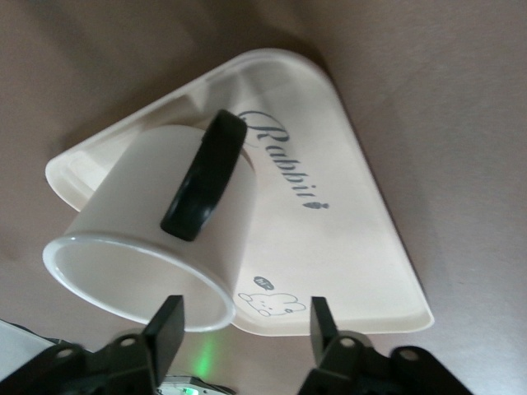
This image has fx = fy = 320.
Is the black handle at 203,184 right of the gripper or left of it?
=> left
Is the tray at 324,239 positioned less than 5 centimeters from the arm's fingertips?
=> No
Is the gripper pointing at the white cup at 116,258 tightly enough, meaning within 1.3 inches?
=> No
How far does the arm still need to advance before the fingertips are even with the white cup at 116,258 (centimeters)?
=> 3.3
